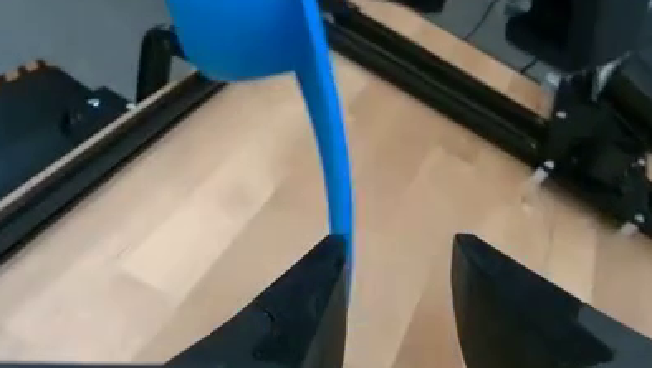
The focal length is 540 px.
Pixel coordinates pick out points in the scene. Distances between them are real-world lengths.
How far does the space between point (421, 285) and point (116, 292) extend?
22.2 centimetres

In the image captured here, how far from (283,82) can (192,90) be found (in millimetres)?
103

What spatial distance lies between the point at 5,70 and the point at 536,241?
158.7 centimetres

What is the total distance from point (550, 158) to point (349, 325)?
12.24 inches

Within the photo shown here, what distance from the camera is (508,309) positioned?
0.075 meters

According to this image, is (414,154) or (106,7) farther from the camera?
(106,7)

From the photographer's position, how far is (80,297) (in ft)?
1.086

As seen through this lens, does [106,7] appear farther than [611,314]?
Yes

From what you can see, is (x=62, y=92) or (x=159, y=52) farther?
(x=62, y=92)

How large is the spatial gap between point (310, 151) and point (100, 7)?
169.4cm

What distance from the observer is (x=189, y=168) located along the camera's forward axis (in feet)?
1.383

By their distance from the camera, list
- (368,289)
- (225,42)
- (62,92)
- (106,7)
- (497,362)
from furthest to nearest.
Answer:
1. (106,7)
2. (62,92)
3. (368,289)
4. (225,42)
5. (497,362)

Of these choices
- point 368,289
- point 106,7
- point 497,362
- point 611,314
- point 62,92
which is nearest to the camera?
point 497,362

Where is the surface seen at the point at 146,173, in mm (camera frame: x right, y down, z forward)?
(-134, -8, 406)

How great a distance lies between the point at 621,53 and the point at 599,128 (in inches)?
17.28

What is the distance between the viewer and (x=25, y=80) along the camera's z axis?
142.7cm

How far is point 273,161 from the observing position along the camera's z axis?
457 millimetres

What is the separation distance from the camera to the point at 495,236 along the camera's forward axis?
489mm

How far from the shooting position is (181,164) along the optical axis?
42.1 centimetres

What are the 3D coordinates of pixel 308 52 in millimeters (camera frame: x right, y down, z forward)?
(-5, -36, 144)

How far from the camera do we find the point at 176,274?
1.185 ft

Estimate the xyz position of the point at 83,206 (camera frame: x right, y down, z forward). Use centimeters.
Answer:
(-16.4, 1.5, 37.0)

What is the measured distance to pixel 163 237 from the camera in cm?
37.5
